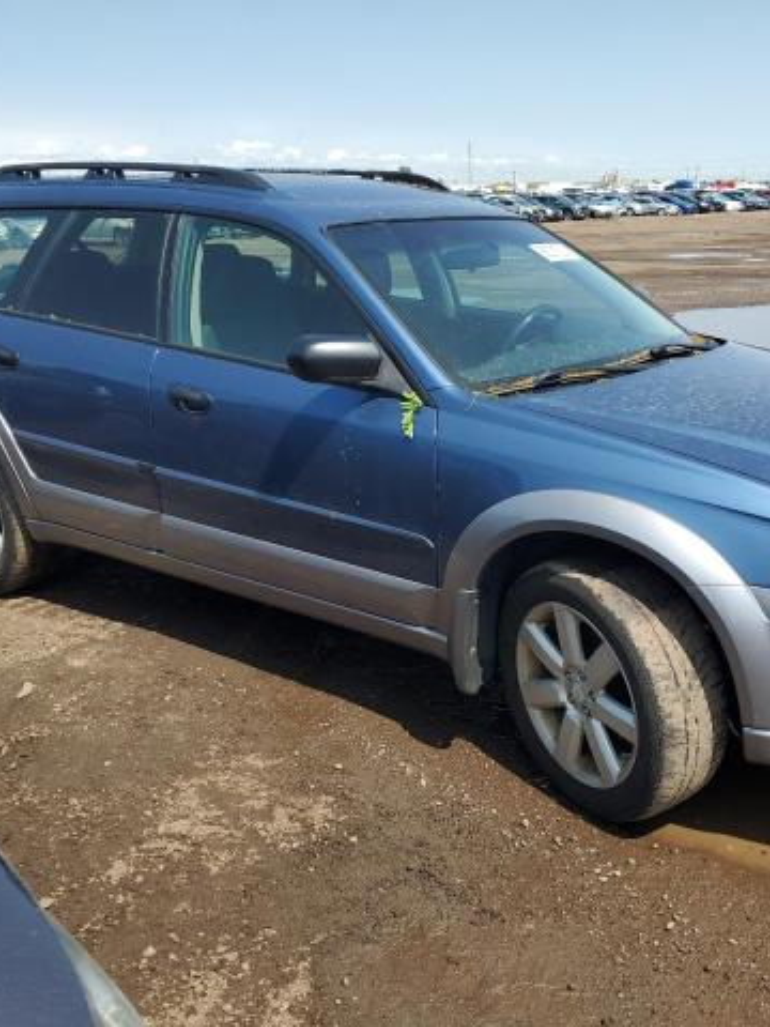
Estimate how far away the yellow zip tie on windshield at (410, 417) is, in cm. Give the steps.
Edge pixels: (414, 392), (402, 435)
Physical size ≈ 13.5 cm
Size in the image = √((414 − 402)² + (435 − 392)²) = 45 px
Focal length ≈ 1150 px
Distance = focal length × physical size ÷ size in the image = 1150 × 13.5 ÷ 45 = 345.0 cm
